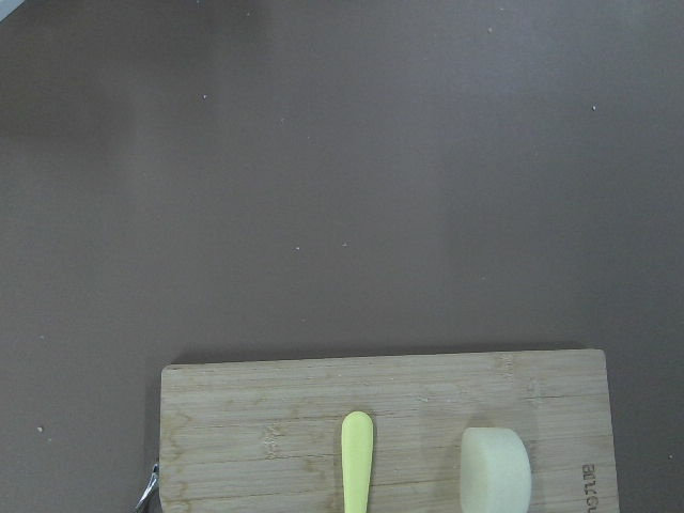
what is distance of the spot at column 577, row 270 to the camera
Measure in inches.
~16.2 in

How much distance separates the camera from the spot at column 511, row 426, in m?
~0.364 m

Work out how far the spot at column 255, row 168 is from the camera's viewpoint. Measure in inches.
~14.8 in

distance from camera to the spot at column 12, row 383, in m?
~0.326 m

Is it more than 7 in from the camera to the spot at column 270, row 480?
Yes

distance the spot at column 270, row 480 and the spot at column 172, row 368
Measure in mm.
~99 mm

